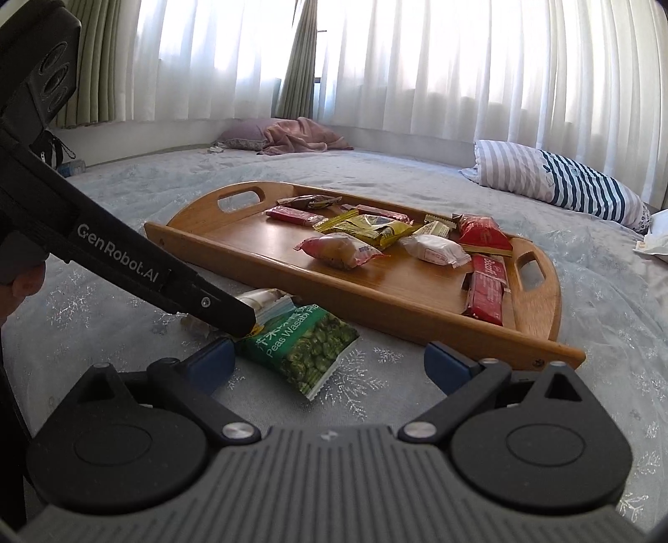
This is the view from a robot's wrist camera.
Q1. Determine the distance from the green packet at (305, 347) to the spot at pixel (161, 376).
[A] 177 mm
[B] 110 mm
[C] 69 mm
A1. [C]

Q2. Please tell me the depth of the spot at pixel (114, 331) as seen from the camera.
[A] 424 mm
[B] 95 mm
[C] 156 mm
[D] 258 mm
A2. [C]

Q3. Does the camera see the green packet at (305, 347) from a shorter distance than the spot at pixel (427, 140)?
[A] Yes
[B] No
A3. [A]

